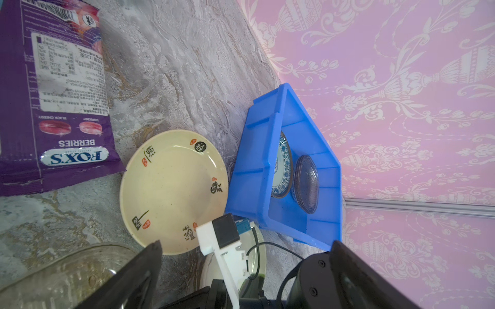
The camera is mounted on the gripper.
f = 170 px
[request] What translation, sideways and vertical only, points the jaws at the purple snack bag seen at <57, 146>?
[A] right by 15.6 centimeters / down by 2.6 centimeters [B] left by 15.6 centimeters / up by 2.6 centimeters [C] left by 15.6 centimeters / down by 2.6 centimeters [D] right by 15.6 centimeters / up by 2.6 centimeters
[reply] [B]
[request] Estimate the camera's range to the blue plastic bin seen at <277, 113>.
[A] 28.8 centimeters [B] 16.7 centimeters
[reply] [A]
[request] How far is the purple snack bag in front of your fingers, counting only the direction they point?
[A] 7.2 centimeters [B] 11.4 centimeters
[reply] [A]
[request] Ignoring left-right and up-down, how far ahead of the fingers along the tool axis is the teal-patterned plate seen at <284, 169>?
[A] 247.4 centimeters [B] 60.6 centimeters [C] 30.0 centimeters [D] 122.4 centimeters
[reply] [C]
